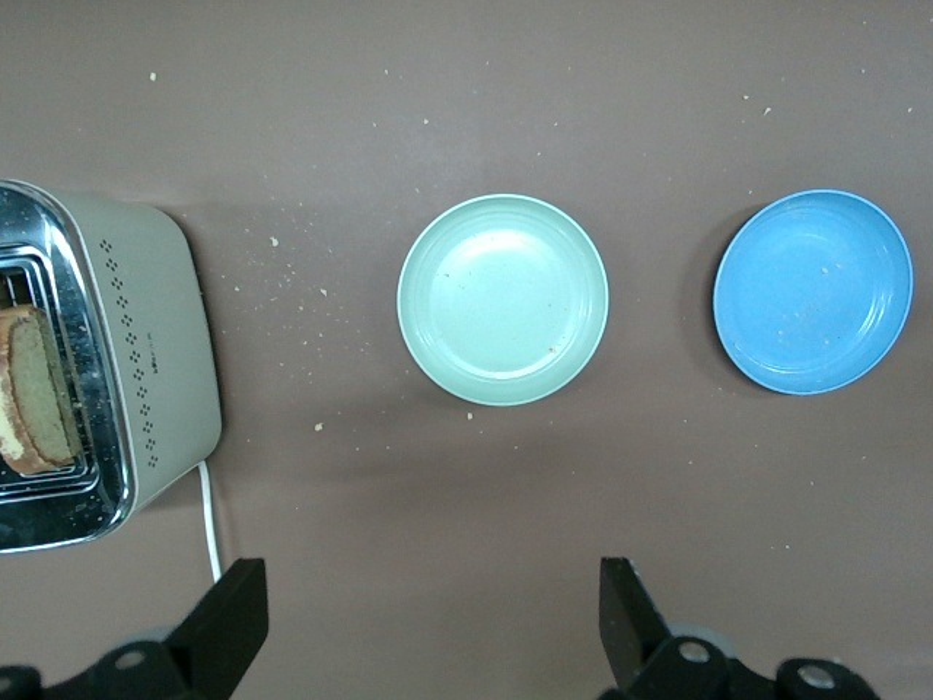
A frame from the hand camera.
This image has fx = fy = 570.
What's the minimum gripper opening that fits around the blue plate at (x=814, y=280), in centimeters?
19.7 cm.
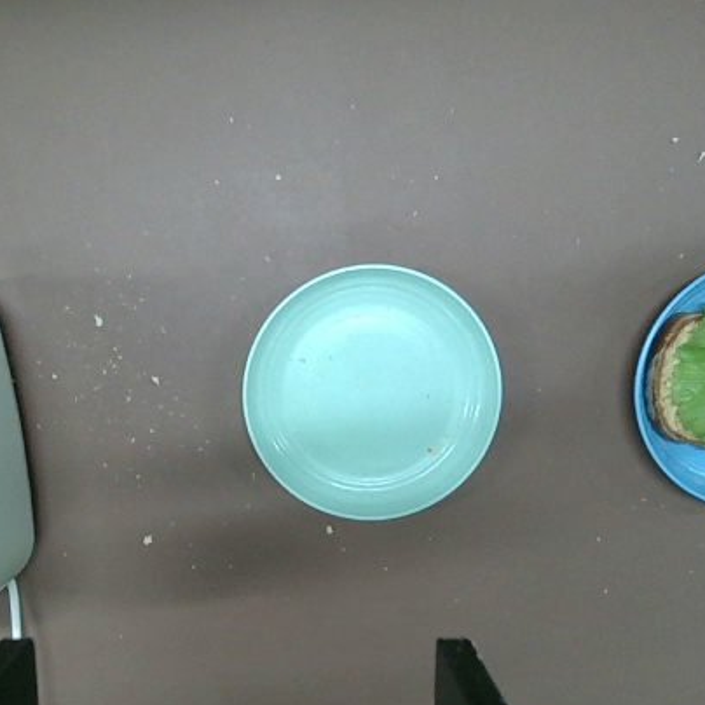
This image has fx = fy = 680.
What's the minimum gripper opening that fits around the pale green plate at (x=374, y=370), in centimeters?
20.0 cm.
